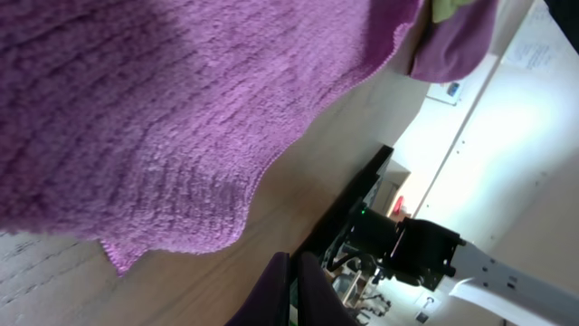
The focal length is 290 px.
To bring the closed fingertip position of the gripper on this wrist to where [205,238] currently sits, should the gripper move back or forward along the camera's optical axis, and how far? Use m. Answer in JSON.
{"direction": "forward", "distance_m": 0.029}

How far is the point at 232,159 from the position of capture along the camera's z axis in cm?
14.8

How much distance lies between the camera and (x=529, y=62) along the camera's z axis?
9.169 feet

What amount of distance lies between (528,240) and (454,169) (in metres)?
1.112

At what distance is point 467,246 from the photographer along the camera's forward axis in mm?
384

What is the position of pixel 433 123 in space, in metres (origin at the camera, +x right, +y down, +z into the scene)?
(1.591, -0.443, 3.278)

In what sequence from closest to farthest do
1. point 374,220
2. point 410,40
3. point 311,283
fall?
point 311,283
point 410,40
point 374,220

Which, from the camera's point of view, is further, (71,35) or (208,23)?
(208,23)

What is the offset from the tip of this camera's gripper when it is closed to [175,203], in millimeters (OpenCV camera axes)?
(-43, -19, 15)

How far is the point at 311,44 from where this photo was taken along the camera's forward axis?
16.8 centimetres

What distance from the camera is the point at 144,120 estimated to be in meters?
0.100

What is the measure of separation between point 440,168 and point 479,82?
100.0 cm

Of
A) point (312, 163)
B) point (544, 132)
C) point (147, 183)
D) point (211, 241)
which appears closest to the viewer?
point (147, 183)

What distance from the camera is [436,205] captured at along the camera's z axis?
3558 mm

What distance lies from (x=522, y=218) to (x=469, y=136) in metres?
1.088

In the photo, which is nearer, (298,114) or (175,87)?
(175,87)

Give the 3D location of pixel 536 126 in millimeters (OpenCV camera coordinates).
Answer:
(2450, -368, 2903)

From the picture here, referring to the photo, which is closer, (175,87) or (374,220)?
(175,87)

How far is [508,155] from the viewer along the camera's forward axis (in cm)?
307.3

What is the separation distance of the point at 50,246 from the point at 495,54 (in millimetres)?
3667

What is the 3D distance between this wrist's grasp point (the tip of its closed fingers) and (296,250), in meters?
0.284

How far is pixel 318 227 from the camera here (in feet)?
1.334

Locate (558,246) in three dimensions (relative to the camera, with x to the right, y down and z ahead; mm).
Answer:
(2868, 898, 3124)

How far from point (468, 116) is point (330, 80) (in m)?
3.497

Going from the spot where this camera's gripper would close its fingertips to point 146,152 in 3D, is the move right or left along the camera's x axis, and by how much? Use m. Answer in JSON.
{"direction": "left", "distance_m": 0.050}

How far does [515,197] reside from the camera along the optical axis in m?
3.164

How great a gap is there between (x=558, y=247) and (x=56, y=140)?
432.8cm
